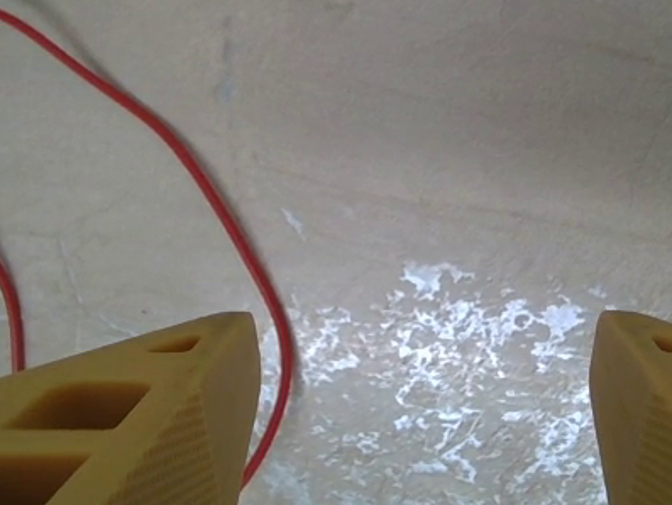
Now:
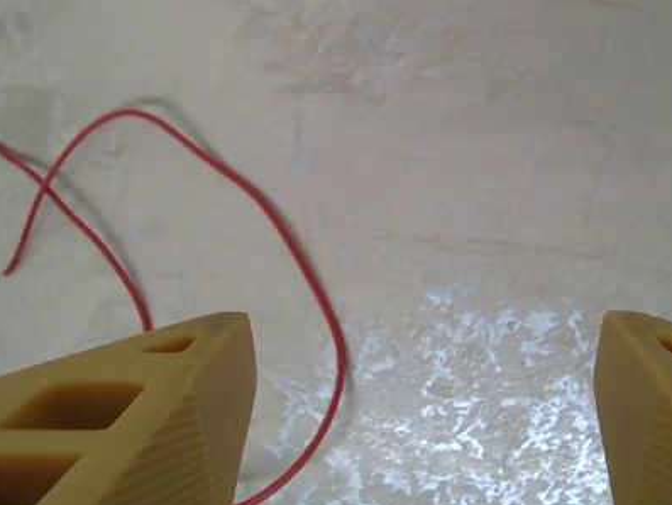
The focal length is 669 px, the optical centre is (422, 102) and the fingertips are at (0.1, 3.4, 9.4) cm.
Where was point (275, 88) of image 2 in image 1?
out of view
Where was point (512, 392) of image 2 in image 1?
[517, 404]
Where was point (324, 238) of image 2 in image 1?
[262, 195]
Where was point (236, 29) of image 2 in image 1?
out of view
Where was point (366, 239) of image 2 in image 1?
[323, 200]
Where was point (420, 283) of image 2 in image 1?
[398, 261]
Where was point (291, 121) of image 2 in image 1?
[217, 31]
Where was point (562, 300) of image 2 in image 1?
[593, 292]
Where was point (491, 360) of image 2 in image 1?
[492, 363]
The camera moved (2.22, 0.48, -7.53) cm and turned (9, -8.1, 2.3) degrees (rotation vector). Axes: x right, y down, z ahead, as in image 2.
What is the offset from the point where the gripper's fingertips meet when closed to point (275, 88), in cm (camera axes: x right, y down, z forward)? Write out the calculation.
Match in image 1: out of view, so can't triangulate
Depth: about 28.9 cm
Right of the camera = (x - centre x) * depth / focal length = (275 - 422) * 28.9 / 669 = -6.4 cm
Down from the camera = (y - centre y) * depth / focal length = (88 - 102) * 28.9 / 669 = -0.6 cm
From the fingertips = (right, down, depth) - fingertips = (-6.4, -0.6, 28.9) - (0.1, 3.4, 9.4) = (-6.5, -4.0, 19.5) cm
Between the fingers? no
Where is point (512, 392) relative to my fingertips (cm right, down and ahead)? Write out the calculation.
Match in image 1: (517, 404)
Lens distortion: small
With the camera's turn undone = (517, 404) rotated by (-9, 8.1, -2.3) degrees = (646, 548)
Shift in y = 548 - 392 = 156 px
Pixels from centre = 548 - 102 = 446 px
Depth = (focal length * move down - pixels from centre * move ahead) / shift = (669 * 0.48 - 446 * (-7.53)) / 156 = (321.12 - (-3358.38)) / 156 = 3679.5 / 156 = 23.6 cm
Right of the camera = (x - centre x) * depth / focal length = (512 - 422) * 23.6 / 669 = 3.2 cm
Down from the camera = (y - centre y) * depth / focal length = (392 - 102) * 23.6 / 669 = 10.2 cm
From the fingertips = (right, down, depth) - fingertips = (3.2, 10.2, 23.6) - (0.1, 3.4, 9.4) = (3.1, 6.8, 14.2) cm
Between the fingers? no
